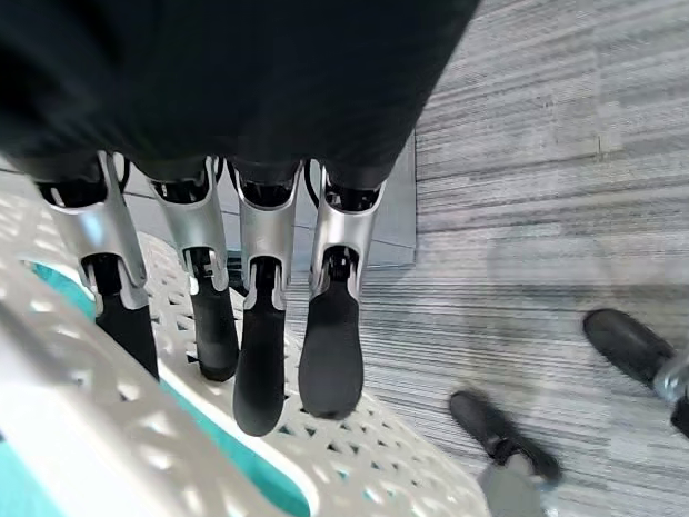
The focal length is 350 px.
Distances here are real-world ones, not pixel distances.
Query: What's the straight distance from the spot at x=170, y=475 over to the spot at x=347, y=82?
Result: 86 millimeters.
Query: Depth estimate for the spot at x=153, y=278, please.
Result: 173 millimeters.
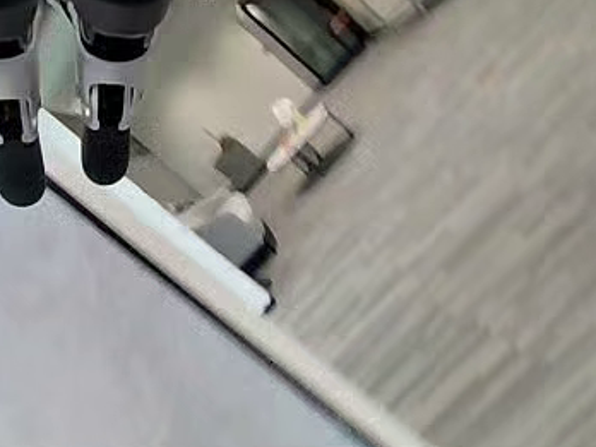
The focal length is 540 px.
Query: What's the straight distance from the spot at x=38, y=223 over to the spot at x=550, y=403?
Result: 1383 millimeters.
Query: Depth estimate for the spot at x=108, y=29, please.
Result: 83 millimeters.
